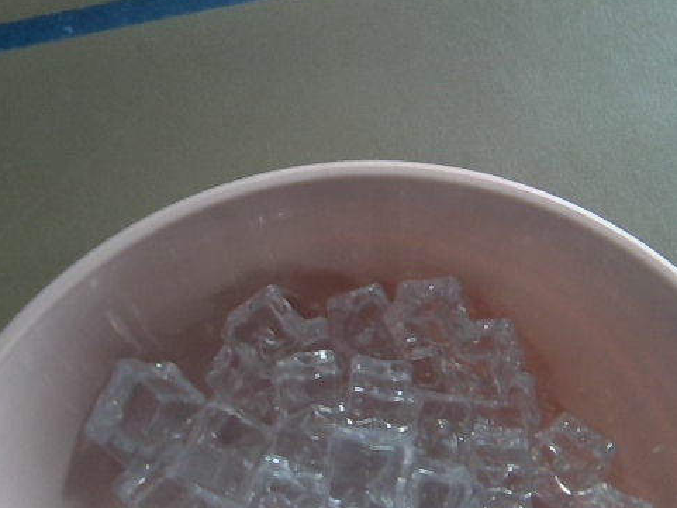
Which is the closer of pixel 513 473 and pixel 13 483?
pixel 13 483

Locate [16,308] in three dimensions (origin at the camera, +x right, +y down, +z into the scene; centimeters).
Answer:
(-11.6, 2.0, 22.9)

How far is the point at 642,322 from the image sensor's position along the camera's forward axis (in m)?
0.16

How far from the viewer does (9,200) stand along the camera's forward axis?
0.23 m

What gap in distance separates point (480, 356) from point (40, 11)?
0.658 feet

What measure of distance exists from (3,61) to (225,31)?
0.270 ft

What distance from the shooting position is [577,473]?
0.638 feet

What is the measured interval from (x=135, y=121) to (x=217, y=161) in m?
0.03

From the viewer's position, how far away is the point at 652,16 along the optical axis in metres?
0.26

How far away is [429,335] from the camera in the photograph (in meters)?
0.20

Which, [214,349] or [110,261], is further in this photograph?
[214,349]

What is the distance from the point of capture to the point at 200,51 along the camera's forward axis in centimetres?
24.4

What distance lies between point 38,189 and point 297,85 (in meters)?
0.10

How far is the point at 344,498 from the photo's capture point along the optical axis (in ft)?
0.60

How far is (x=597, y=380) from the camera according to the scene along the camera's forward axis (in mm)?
188

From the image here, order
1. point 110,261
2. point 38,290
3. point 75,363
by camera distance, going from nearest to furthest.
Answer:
point 110,261, point 75,363, point 38,290

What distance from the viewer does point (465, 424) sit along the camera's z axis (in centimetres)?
19.4

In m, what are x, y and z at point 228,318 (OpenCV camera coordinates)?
(-0.033, 0.019, 0.193)

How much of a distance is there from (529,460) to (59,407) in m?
0.13

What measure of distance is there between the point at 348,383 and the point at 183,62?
5.31 inches

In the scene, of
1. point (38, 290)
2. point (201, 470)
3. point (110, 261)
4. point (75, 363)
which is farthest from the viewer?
point (38, 290)

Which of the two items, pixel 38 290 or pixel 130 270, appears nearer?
pixel 130 270

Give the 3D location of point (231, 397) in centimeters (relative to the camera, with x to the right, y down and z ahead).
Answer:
(-3.2, 4.3, 19.2)
